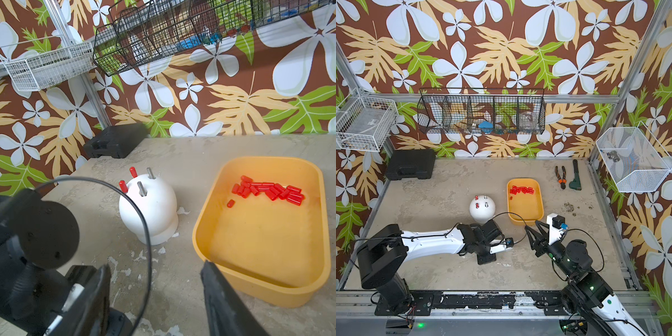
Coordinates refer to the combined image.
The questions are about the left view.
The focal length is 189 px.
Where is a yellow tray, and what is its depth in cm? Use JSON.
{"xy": [266, 294], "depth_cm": 22.7}
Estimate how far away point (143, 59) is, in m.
0.654
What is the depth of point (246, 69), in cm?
53.1
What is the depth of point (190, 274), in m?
0.315
